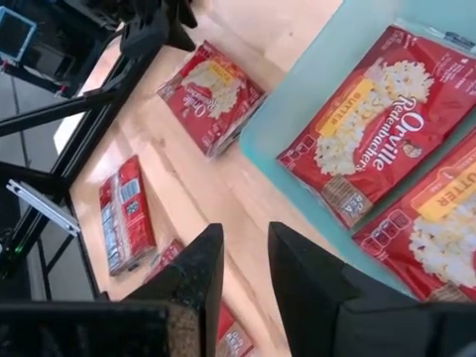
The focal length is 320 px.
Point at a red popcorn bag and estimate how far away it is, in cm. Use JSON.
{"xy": [212, 95], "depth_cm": 40.9}
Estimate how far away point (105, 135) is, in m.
0.594
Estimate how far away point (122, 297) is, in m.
0.457
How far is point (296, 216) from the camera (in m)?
0.315
